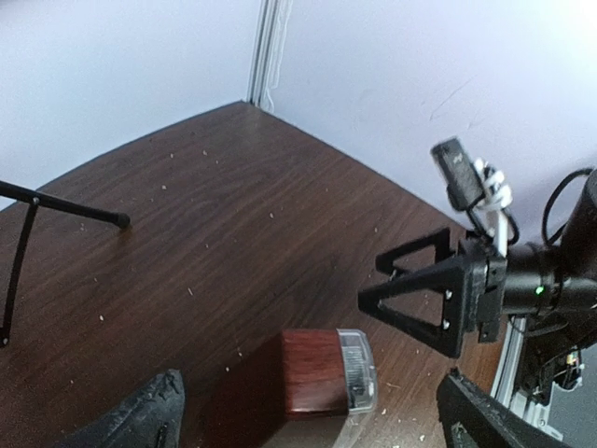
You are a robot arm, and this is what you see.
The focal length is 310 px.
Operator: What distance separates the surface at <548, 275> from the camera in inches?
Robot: 7.2 in.
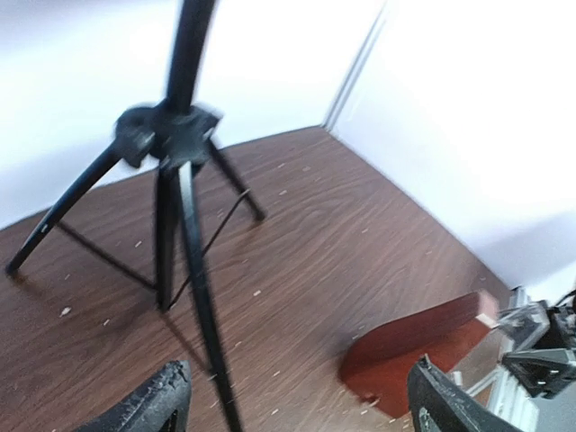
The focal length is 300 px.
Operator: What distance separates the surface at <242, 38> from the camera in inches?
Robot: 17.4 in.
